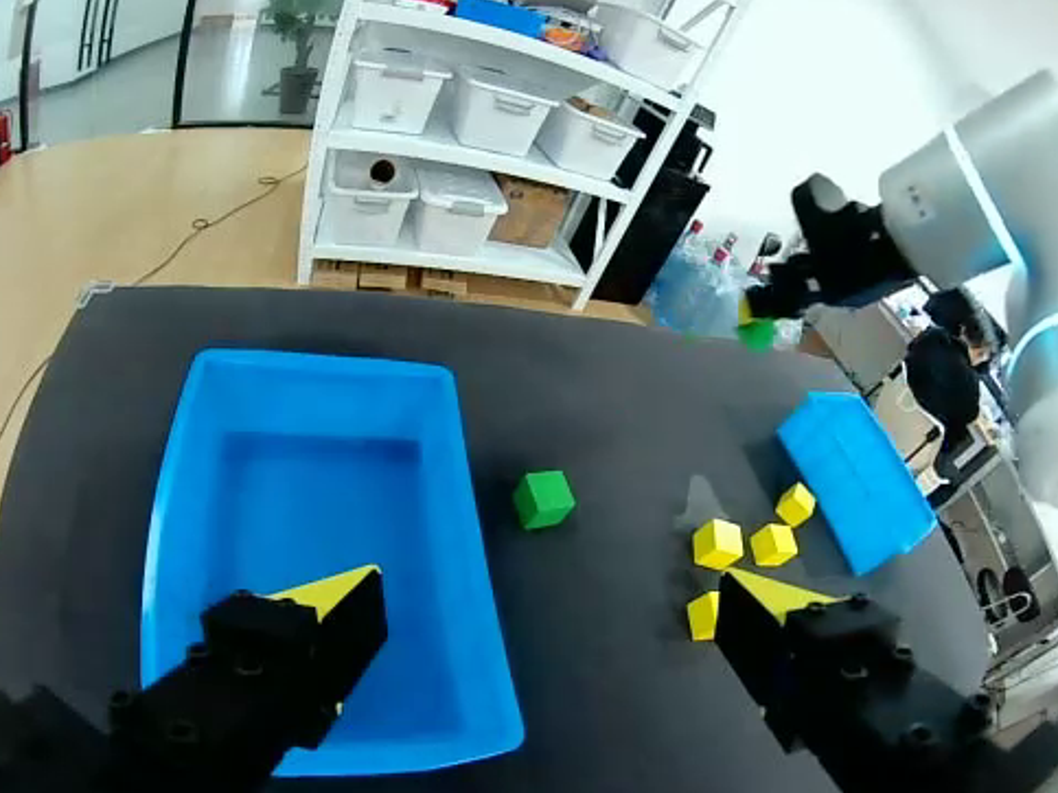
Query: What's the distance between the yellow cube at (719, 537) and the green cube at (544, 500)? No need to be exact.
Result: 15 cm
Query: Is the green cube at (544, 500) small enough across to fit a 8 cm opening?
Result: Yes
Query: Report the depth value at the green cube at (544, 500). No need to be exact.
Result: 31 cm
